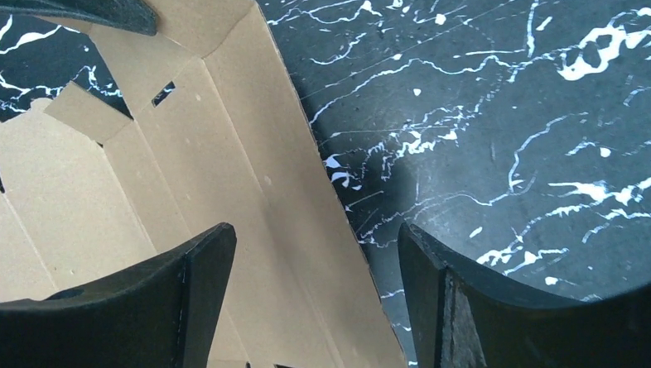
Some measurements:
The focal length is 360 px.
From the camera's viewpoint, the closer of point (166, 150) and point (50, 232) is point (166, 150).
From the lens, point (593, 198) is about 0.227 meters away.
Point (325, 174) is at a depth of 0.138 meters.
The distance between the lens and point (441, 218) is 0.242 meters.
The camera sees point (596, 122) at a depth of 0.224 meters.
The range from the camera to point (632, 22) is 0.217 meters.
